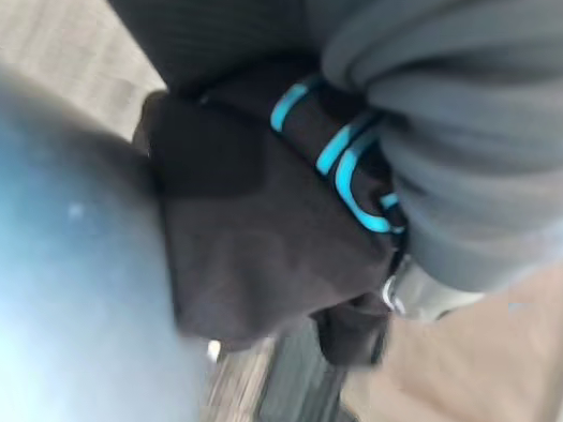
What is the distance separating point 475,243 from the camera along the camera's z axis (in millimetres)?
58

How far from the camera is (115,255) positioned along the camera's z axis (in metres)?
0.076

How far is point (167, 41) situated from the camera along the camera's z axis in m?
0.076

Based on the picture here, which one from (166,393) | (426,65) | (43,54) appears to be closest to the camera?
(426,65)

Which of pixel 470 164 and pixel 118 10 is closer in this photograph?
pixel 470 164

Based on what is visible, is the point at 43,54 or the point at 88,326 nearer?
the point at 88,326

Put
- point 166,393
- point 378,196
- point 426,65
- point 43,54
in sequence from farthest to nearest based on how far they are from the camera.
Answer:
point 43,54 > point 166,393 > point 378,196 > point 426,65

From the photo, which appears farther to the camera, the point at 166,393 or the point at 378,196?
the point at 166,393

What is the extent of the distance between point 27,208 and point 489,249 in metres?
0.099

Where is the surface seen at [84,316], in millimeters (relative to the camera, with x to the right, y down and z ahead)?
(-48, 26, 84)

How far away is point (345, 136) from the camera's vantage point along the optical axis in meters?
0.068

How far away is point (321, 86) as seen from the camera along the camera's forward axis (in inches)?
2.71

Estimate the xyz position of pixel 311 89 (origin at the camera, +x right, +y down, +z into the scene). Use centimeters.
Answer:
(0.7, -2.5, 6.9)

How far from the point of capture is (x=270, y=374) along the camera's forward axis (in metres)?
0.553

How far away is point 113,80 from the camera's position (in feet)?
1.625

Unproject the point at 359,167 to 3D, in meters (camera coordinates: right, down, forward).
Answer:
(0.017, -0.009, 0.069)

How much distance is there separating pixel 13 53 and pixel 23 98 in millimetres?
508

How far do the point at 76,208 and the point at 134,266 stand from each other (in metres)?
0.027

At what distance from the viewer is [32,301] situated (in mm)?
77

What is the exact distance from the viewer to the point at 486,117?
46 millimetres

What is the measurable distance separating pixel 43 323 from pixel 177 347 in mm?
35

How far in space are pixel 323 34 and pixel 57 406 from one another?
97mm
